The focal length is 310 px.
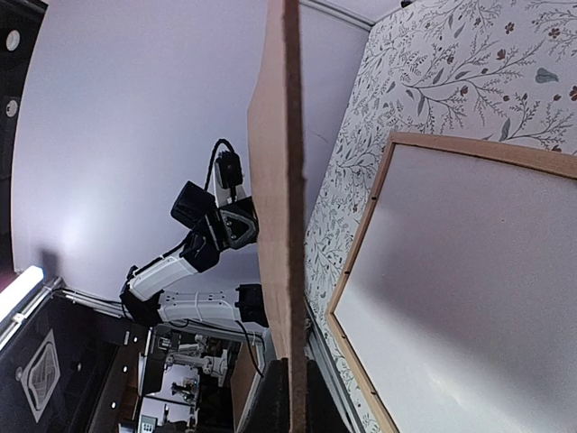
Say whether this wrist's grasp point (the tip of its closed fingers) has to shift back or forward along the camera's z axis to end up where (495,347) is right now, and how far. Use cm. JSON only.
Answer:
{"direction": "forward", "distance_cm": 11.4}

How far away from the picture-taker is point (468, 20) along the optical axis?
0.334 metres

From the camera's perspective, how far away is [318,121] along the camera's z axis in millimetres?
804

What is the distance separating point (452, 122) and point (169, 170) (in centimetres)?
67.7

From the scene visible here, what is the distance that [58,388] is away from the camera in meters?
2.970

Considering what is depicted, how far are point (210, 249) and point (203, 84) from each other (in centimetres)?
44.6

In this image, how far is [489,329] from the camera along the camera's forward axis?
0.221 metres

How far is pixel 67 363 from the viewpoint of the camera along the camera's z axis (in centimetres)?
346.5

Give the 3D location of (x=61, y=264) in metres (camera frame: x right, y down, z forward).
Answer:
(-0.720, 0.157, 0.777)

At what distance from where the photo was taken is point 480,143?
275 millimetres

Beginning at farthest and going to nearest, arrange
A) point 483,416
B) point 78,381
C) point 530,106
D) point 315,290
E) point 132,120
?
point 78,381, point 132,120, point 315,290, point 530,106, point 483,416

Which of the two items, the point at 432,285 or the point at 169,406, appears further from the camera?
the point at 169,406

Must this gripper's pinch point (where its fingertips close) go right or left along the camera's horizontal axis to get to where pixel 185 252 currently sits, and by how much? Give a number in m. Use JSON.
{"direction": "left", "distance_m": 0.200}

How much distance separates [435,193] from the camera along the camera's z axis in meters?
0.344

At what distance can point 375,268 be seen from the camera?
436mm

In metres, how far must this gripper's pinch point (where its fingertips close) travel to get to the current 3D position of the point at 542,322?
0.213

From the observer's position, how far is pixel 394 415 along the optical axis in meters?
0.293

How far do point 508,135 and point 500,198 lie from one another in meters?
0.075

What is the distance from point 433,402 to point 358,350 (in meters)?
0.167

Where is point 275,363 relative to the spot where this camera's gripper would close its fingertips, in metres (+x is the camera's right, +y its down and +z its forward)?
(-0.006, -0.007, -0.007)

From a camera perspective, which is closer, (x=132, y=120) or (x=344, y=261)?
(x=344, y=261)

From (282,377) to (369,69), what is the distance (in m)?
0.727

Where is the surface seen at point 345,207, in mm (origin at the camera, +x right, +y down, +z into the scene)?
(115, -16, 630)

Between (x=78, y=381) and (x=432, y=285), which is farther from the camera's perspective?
(x=78, y=381)

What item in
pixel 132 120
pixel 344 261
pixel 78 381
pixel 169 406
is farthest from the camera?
pixel 78 381

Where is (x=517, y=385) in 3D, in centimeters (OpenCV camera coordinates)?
(18.5, 13.9, 17.6)

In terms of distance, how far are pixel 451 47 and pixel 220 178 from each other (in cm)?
40.6
